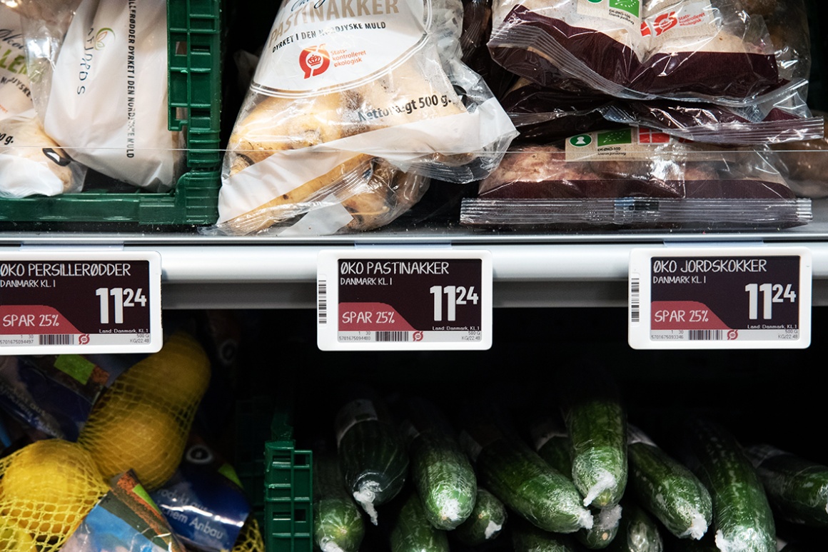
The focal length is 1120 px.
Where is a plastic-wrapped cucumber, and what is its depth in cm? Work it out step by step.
Pixel: (595, 436)
Edges: (585, 366), (605, 507)
Size in the image = sqrt((605 - 585)^2 + (507 - 366)^2) = 142 px
True size ≈ 11.0 cm
Depth = focal length * true size / size in the image = 1120 * 11.0 / 142 = 86.8 cm
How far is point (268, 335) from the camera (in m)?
1.048
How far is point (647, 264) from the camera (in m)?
0.738
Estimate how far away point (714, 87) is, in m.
0.796
